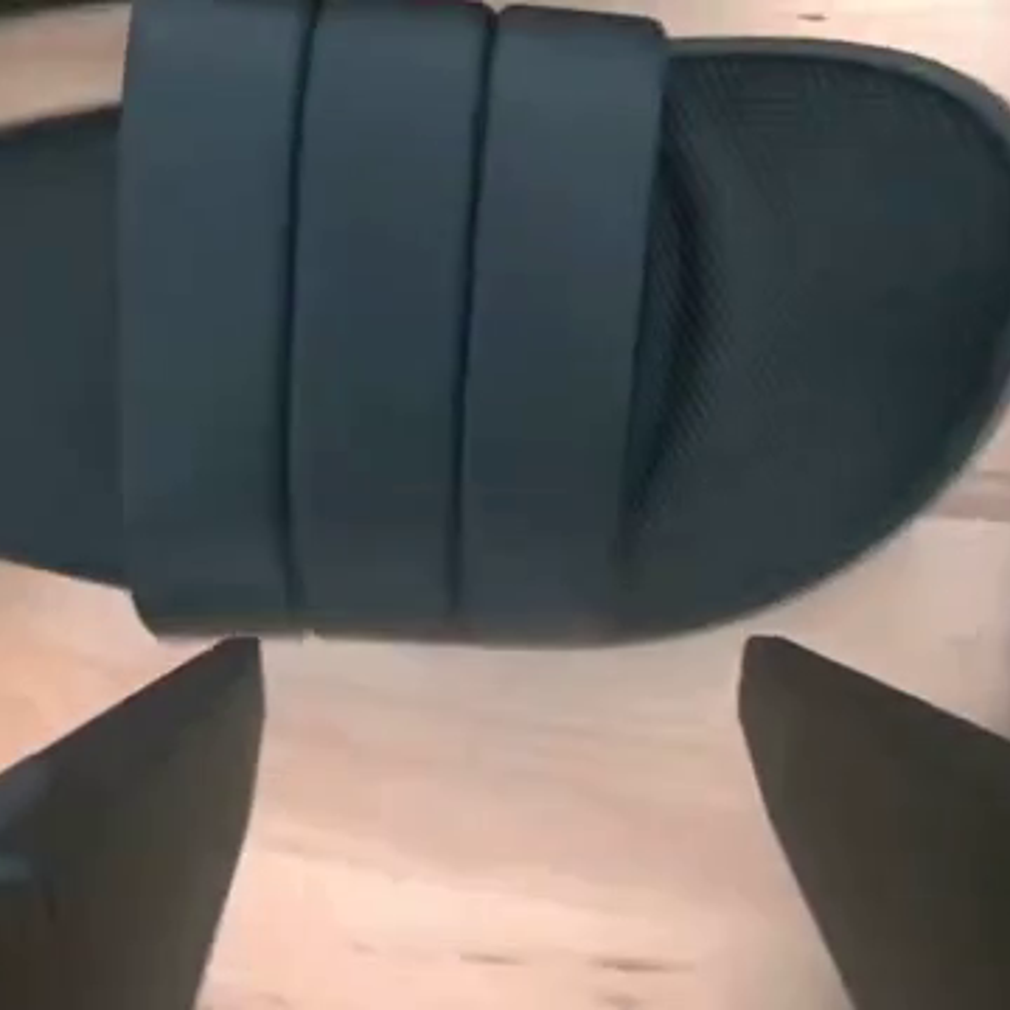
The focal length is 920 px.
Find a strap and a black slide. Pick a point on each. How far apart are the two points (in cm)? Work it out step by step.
Strap: at (579, 71), depth ≈ 13.4 cm
Black slide: at (478, 332), depth ≈ 13.7 cm
Offset across the image ≈ 4.1 cm
Depth offset = 13.7 - 13.4 = 0.3 cm
Straight-line distance = sqrt(offset across the image^2 + depth offset^2) = sqrt(4.1^2 + 0.3^2) = 4.1 cm
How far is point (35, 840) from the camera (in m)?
0.06
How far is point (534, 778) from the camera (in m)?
0.20
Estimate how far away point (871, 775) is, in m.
0.08
